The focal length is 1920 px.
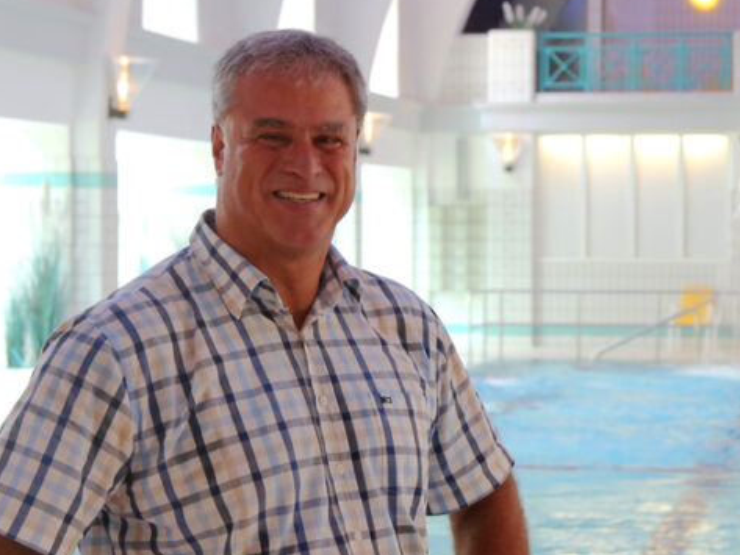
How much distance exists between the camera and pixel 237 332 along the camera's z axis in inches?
81.2

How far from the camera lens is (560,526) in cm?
925

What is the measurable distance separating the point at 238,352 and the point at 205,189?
55.2 feet

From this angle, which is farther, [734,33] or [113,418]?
[734,33]

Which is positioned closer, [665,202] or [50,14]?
[50,14]

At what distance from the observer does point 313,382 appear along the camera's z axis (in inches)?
82.4

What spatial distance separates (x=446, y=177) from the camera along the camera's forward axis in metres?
24.4

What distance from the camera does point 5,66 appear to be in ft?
42.5

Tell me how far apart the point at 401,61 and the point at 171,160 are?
5.36 m

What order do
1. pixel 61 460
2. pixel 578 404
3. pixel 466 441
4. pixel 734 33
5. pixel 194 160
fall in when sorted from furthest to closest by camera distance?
pixel 734 33
pixel 194 160
pixel 578 404
pixel 466 441
pixel 61 460

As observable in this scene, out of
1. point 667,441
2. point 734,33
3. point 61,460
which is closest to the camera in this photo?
point 61,460

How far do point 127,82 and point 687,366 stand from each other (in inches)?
279

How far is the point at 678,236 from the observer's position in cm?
2381

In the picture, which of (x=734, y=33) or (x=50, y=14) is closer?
(x=50, y=14)

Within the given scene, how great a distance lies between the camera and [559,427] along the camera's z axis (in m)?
13.7

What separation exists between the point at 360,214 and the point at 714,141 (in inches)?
185

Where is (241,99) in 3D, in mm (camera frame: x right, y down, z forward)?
(-140, -196, 2130)

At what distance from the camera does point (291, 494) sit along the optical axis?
205 centimetres

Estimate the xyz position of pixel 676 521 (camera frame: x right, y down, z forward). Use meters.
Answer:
(1.50, 1.19, 9.32)

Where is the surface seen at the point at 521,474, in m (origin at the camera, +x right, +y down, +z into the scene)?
(0.88, 1.14, 11.10)

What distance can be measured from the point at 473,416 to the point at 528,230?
2181cm

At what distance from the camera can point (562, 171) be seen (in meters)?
24.2

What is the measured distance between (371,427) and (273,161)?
311 mm
